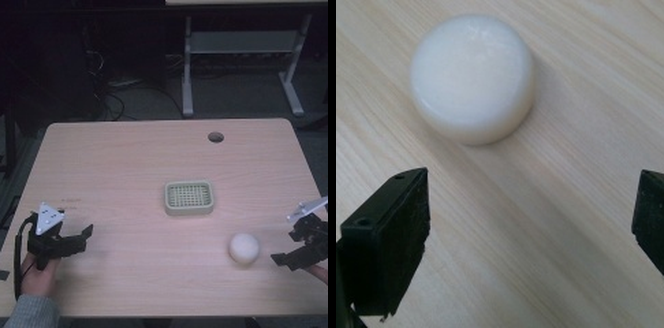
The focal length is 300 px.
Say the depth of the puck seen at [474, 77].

about 0.145 m

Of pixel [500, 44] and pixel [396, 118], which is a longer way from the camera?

pixel [396, 118]

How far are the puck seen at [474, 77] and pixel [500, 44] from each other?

about 0.022 m

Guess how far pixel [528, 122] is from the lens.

about 0.175 m

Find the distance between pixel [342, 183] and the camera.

about 0.179 m

